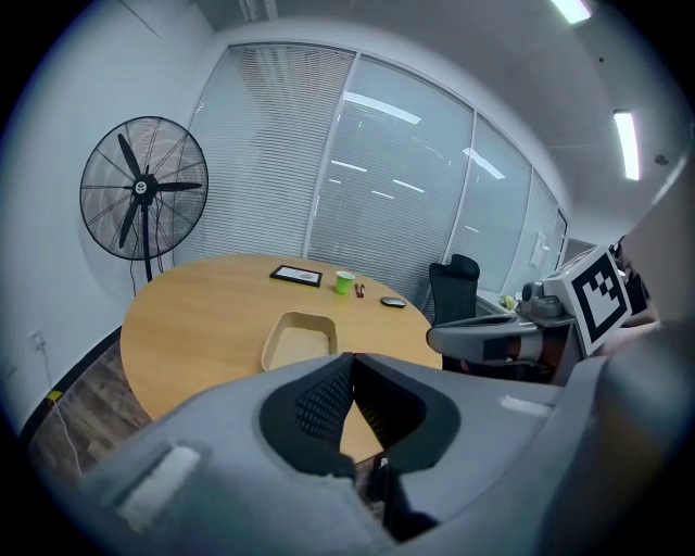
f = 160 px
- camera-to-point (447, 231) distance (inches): 47.1
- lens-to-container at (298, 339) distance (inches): 12.6
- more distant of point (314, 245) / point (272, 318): point (314, 245)
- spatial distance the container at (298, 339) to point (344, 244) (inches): 34.2
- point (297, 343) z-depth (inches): 12.3
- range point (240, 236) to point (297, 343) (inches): 39.4
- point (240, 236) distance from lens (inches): 38.6
